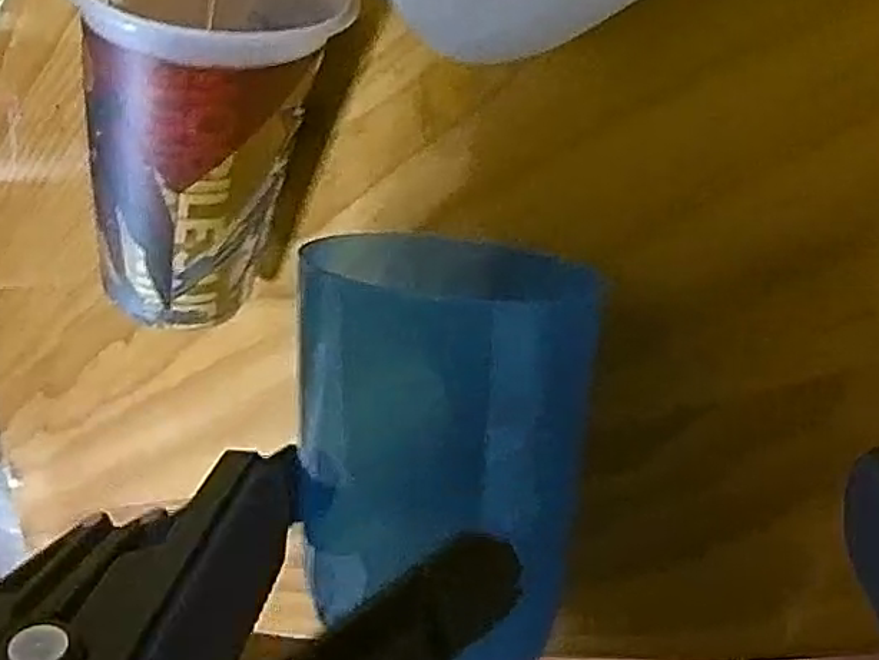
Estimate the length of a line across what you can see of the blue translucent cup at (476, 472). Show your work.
Real span ≈ 5.6 cm
Opposite edges: (301, 451), (577, 485)
Apparent span = √((577 − 301)² + (485 − 451)²) = 278 px
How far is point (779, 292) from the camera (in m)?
0.175
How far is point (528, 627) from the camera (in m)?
0.173
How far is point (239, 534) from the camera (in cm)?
9.8
